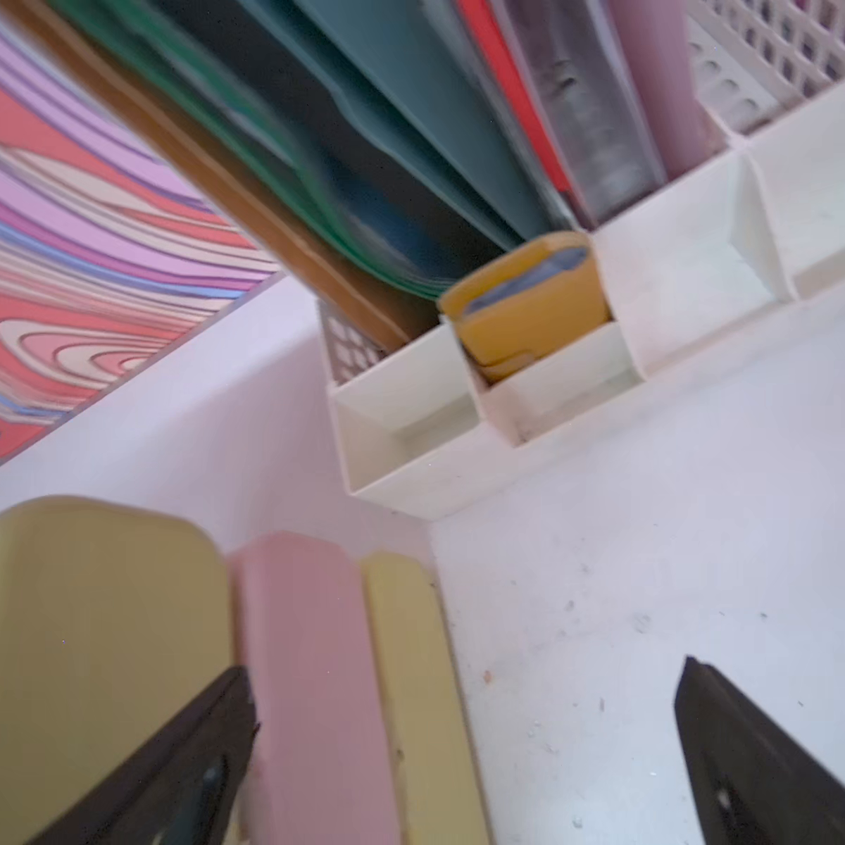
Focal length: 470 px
Where does the white divided tray @ <831, 198> sit, left or right, with respect to the gripper?
right
How far forward is the white divided tray @ <831, 198>, measured from the fingertips along where the gripper points? Give it in mm. A rough figure will do. Digits only.
237
In the tool frame, what's the up/down move from the current aim to the white divided tray @ <831, 198>? Give it in mm. A rough figure will do. Digits only. Positive means down.
-74
